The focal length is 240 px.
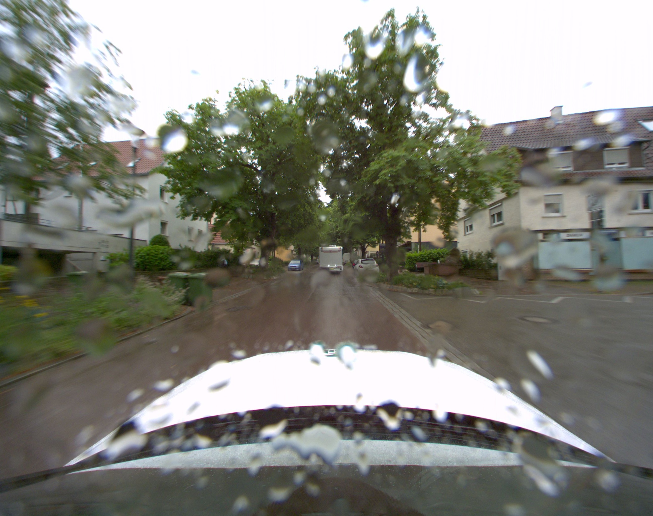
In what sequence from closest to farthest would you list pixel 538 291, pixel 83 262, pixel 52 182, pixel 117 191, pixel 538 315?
pixel 52 182, pixel 117 191, pixel 538 315, pixel 538 291, pixel 83 262

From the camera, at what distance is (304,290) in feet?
38.4

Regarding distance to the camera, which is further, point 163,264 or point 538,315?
point 163,264

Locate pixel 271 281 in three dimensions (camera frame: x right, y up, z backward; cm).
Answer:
(-424, -174, -1750)

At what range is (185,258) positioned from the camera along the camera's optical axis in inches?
637

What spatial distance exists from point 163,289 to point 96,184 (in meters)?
3.29

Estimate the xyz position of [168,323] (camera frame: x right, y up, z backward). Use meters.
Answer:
(-4.12, -1.69, -6.21)

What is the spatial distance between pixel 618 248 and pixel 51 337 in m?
21.5

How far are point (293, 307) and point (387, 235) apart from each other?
7.41 metres

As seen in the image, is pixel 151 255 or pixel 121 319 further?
pixel 151 255

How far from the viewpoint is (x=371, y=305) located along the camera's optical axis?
7900 millimetres

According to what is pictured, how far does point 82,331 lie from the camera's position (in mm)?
4455

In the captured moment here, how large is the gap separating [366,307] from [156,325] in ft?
17.9

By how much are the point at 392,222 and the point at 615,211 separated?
12119 mm

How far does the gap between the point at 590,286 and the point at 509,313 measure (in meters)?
7.81

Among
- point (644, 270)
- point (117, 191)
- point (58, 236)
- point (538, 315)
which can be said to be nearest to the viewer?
point (117, 191)

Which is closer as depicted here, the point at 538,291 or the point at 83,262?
the point at 538,291

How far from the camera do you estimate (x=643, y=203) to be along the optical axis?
1330 cm

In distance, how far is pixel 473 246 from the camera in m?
19.5

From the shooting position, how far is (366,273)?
62.6 feet

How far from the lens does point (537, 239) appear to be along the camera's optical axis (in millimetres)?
13133

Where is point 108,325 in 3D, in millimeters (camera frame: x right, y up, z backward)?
(-4410, -1346, -4853)

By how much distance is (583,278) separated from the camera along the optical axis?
1285 cm
